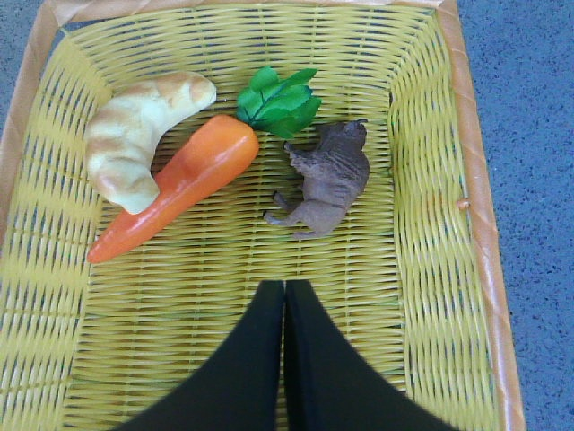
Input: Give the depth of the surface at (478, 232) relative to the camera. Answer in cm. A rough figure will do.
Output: 25 cm
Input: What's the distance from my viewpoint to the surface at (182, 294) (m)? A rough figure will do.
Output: 0.30 m
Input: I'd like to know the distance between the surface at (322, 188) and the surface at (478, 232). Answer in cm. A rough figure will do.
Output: 10 cm
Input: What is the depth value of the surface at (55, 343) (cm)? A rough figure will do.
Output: 28 cm
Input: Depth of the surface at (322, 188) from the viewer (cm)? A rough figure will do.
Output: 30 cm
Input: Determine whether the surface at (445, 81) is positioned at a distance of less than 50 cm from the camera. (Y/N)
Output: Y
